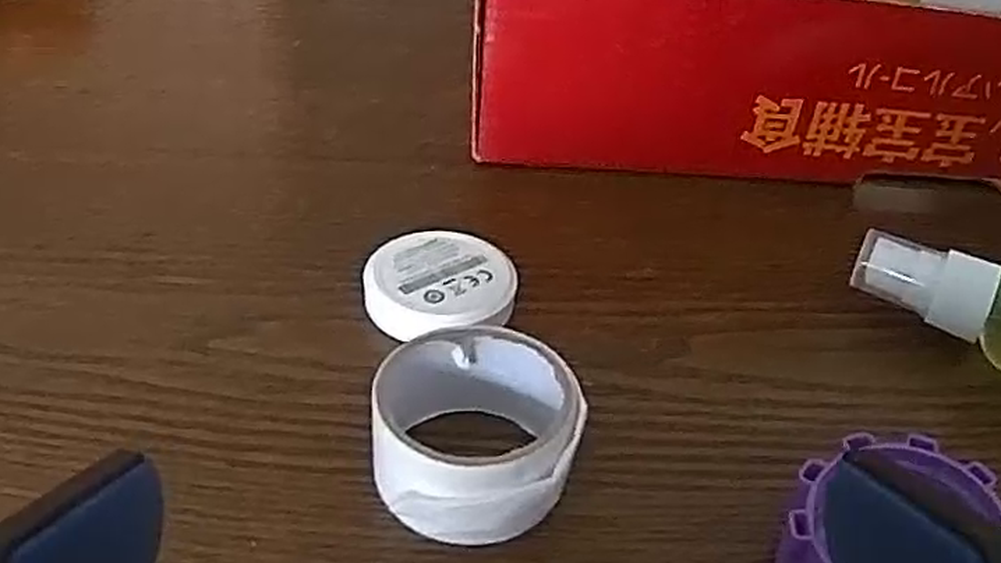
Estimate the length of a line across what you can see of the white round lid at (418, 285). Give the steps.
Physical size: about 4.1 cm
Edges: (365, 294), (515, 269)
Size in the image = sqrt((515 - 365)^2 + (294 - 269)^2) = 152 px
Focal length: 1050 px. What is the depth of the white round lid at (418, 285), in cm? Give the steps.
Distance from the camera = focal length * physical size / size in the image = 1050 * 4.1 / 152 = 28.3 cm
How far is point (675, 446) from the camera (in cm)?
24.4
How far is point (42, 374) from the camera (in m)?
0.24
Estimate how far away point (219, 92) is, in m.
0.37
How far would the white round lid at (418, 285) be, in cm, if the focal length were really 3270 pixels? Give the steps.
Distance from the camera = focal length * physical size / size in the image = 3270 * 4.1 / 152 = 88.2 cm
